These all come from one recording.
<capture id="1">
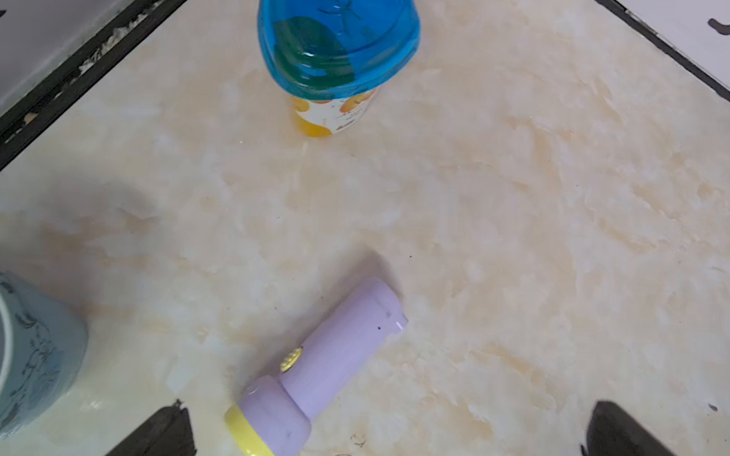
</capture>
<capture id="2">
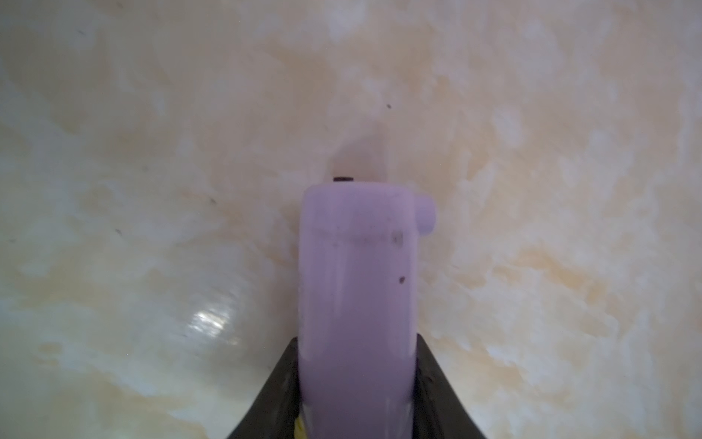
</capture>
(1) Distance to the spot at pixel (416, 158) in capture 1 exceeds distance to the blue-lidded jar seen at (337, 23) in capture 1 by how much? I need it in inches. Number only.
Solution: 4.4
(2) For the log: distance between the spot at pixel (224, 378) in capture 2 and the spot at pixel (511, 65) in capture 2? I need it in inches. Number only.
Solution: 6.2
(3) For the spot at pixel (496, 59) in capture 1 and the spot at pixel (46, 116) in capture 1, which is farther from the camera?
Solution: spot at pixel (496, 59) in capture 1
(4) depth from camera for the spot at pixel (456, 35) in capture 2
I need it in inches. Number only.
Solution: 3.7
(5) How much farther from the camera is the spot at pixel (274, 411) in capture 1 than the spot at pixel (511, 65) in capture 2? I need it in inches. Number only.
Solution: 5.7
